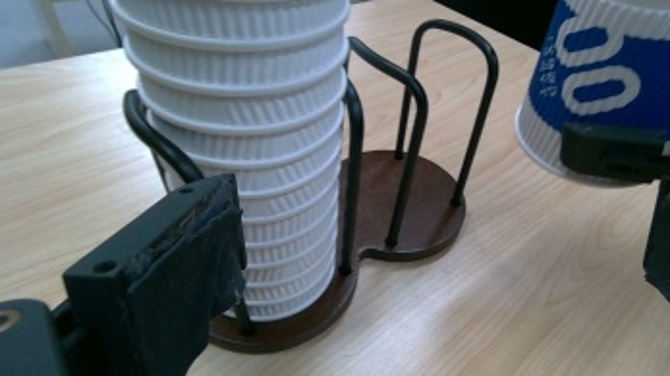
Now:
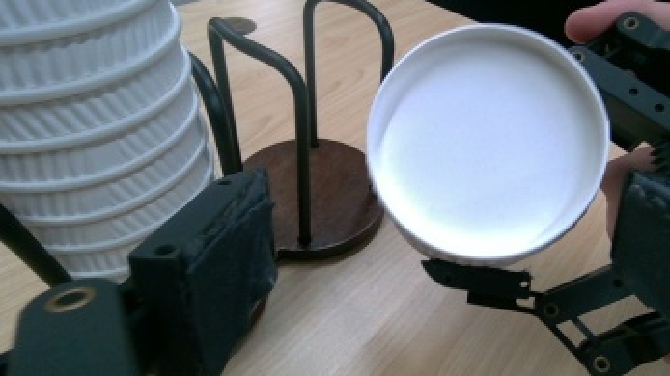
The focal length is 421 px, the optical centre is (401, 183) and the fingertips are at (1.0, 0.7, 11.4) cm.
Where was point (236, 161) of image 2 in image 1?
[360, 162]
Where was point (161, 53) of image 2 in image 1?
[333, 69]
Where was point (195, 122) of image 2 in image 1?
[339, 126]
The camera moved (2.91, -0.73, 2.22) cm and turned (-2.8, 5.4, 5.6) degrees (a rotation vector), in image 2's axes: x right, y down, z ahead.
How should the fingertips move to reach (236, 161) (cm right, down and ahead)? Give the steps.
In image 1: (360, 162)
Lens distortion: small
Without the rotation = (360, 162) rotated by (2.8, -5.4, -5.6) degrees = (316, 147)
Disparity in x = 316 - 236 = 80 px
Pixels from centre = 316 - 401 = -85 px
Depth = (focal length × move right - pixels from centre × move ahead) / disparity = (421 × 2.91 - (-85) × 2.22) / 80 = (1225.11 - (-188.7)) / 80 = 1413.81 / 80 = 17.7 cm
Right of the camera = (x - centre x) × depth / focal length = (236 - 401) × 17.7 / 421 = -6.9 cm
Down from the camera = (y - centre y) × depth / focal length = (161 - 183) × 17.7 / 421 = -0.9 cm
Offset = (right, down, depth) - fingertips = (-6.9, -0.9, 17.7) - (1.0, 0.7, 11.4) = (-7.9, -1.6, 6.3) cm
Would closing now pinch that exact spot? no
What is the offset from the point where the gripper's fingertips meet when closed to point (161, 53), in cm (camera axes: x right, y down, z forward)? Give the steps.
In image 1: (333, 69)
Lens distortion: small
Without the rotation = (333, 69) rotated by (2.8, -5.4, -5.6) degrees = (278, 53)
Disparity in x = 278 - 161 = 117 px
Pixels from centre = 278 - 401 = -123 px
Depth = (focal length × move right - pixels from centre × move ahead) / disparity = (421 × 2.91 - (-123) × 2.22) / 117 = (1225.11 - (-273.06)) / 117 = 1498.17 / 117 = 12.8 cm
Right of the camera = (x - centre x) × depth / focal length = (161 - 401) × 12.8 / 421 = -7.3 cm
Down from the camera = (y - centre y) × depth / focal length = (53 - 183) × 12.8 / 421 = -4.0 cm
Offset = (right, down, depth) - fingertips = (-7.3, -4.0, 12.8) - (1.0, 0.7, 11.4) = (-8.3, -4.7, 1.4) cm
Would closing now pinch that exact spot? no
